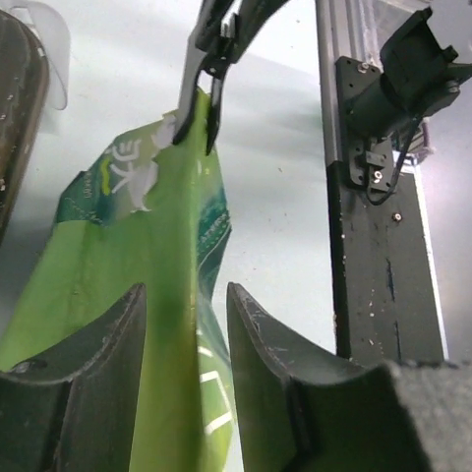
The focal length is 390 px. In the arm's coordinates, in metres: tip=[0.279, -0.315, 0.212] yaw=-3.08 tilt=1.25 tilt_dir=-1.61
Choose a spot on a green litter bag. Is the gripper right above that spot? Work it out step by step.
Green litter bag: pixel (144, 216)
Where the gripper would land: (176, 292)
Offset right in the picture ≈ -0.010 m
Offset up in the picture ≈ 0.045 m
Picture right, in the arm's axes = (cos(yaw), sin(yaw)) = (cos(-3.08), sin(-3.08)) = (-0.998, -0.062)
Picture up, in the arm's axes = (-sin(yaw), cos(yaw)) = (0.062, -0.998)
Move = offset right × picture right + offset up × picture up = -0.010 × (-0.998, -0.062) + 0.045 × (0.062, -0.998) = (0.013, -0.044) m
Goal = tip + move = (0.279, -0.315) + (0.013, -0.044) = (0.292, -0.359) m
Distance to move = √(0.013² + (-0.044)²) = 0.046 m
Lined up (within 0.02 m)? 0.046 ≥ 0.02, so no
